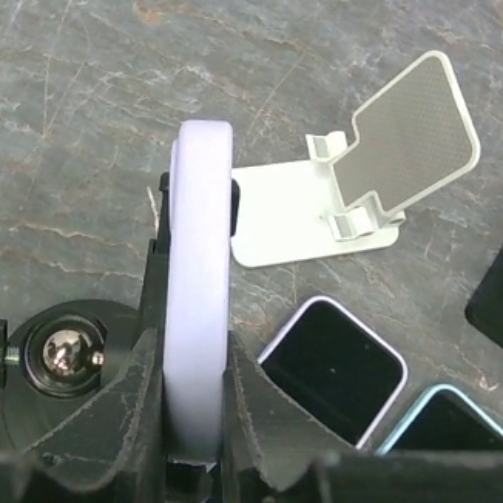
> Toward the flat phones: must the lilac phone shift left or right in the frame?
Right.
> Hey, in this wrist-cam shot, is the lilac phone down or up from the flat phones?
Up.
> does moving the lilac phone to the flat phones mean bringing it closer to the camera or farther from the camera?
Farther.
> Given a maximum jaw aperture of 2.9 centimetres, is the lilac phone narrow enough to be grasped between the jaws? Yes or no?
Yes.
